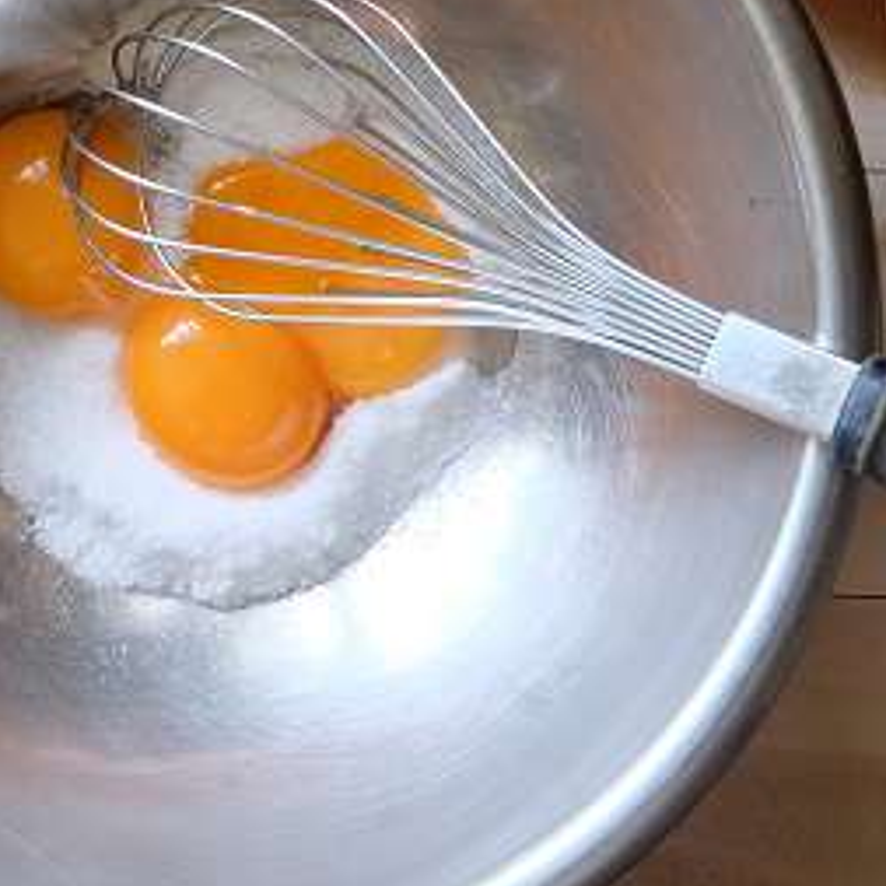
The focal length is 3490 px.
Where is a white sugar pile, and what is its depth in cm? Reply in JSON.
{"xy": [162, 506], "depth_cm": 68.1}
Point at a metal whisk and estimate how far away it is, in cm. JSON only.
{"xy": [397, 127], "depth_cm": 68.2}
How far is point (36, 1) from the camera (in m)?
0.68
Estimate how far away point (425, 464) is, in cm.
68.0
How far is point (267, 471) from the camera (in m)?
0.68
